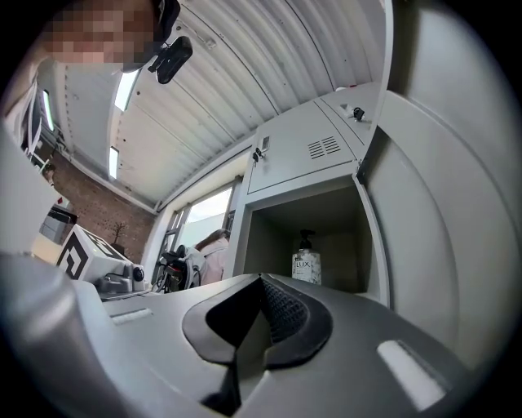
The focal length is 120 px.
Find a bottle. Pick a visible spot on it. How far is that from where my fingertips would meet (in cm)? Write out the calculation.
Where the fingertips would meet: at (254, 267), depth: about 10.7 cm
Bottle: at (305, 265), depth: about 25.2 cm
Ahead = object depth - fingertip depth = 25.2 - 10.7 = 14.5 cm
Right of the fingertips: about 10.4 cm
Down from the fingertips: about 7.2 cm
Straight-line distance = sqrt(ahead^2 + right^2 + down^2) = sqrt(14.5^2 + 10.4^2 + 7.2^2) = 19.2 cm
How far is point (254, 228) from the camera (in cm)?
30.5
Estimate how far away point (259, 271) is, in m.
0.29
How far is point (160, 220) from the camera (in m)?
2.82
